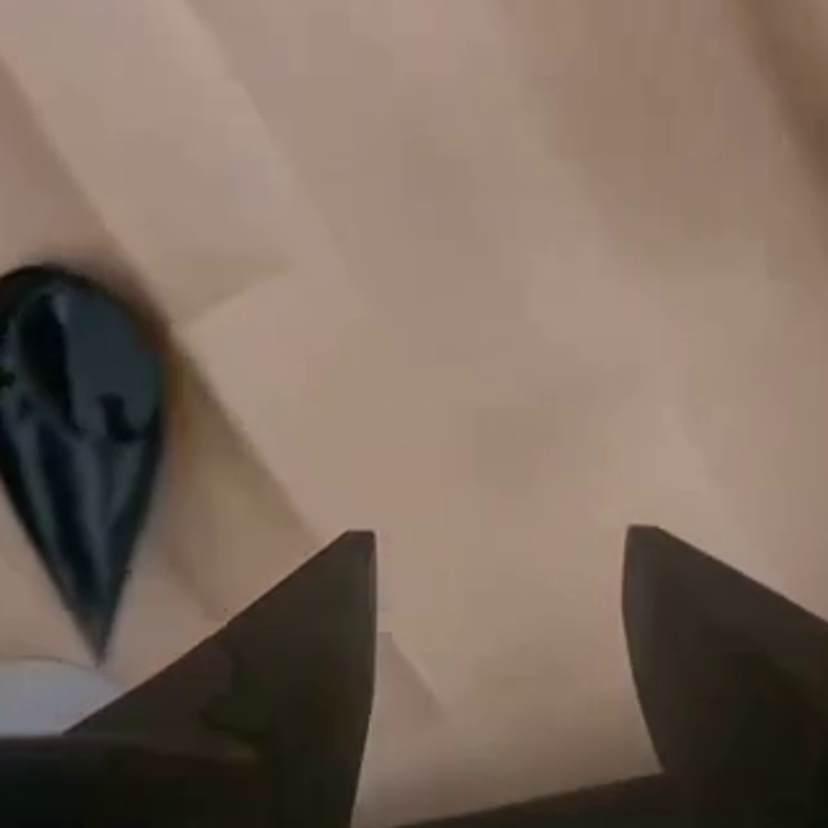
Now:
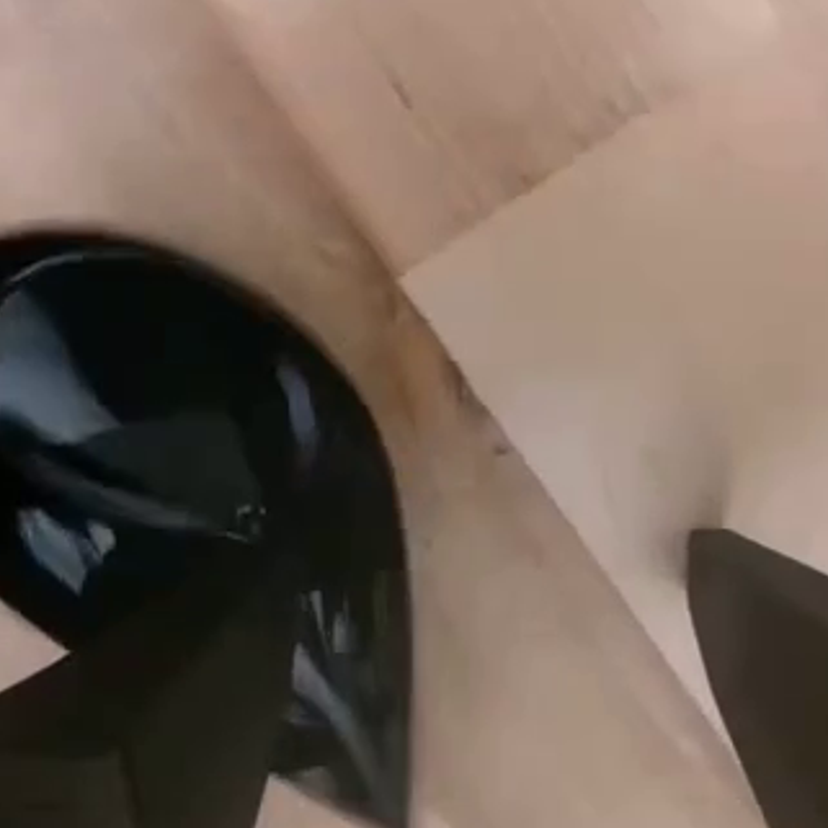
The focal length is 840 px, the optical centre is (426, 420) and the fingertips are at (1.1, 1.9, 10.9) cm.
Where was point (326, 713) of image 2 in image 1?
[90, 525]
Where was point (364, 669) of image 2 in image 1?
[122, 495]
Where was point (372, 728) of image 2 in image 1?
[113, 535]
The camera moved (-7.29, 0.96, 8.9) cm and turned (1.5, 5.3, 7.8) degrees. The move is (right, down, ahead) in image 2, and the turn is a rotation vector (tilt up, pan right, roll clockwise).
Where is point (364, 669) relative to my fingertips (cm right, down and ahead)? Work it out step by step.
Match in image 1: (122, 495)
Lens distortion: small
Corrected for the turn = (122, 495) rotated by (-1.5, -5.3, -7.8) degrees = (45, 568)
Shift in x = 45 - 364 = -319 px
Pixels from centre = 45 - 426 = -381 px
Depth = (focal length * move right - pixels from centre * move ahead) / shift = (840 * (-7.29) - (-381) * 8.9) / (-319) = (-6123.6 - (-3390.9)) / (-319) = -2732.7 / (-319) = 8.6 cm
Right of the camera = (x - centre x) * depth / focal length = (364 - 426) * 8.6 / 840 = -0.6 cm
Down from the camera = (y - centre y) * depth / focal length = (669 - 420) * 8.6 / 840 = 2.5 cm
Offset = (right, down, depth) - fingertips = (-0.6, 2.5, 8.6) - (1.1, 1.9, 10.9) = (-1.7, 0.6, -2.3) cm
Between the fingers? yes
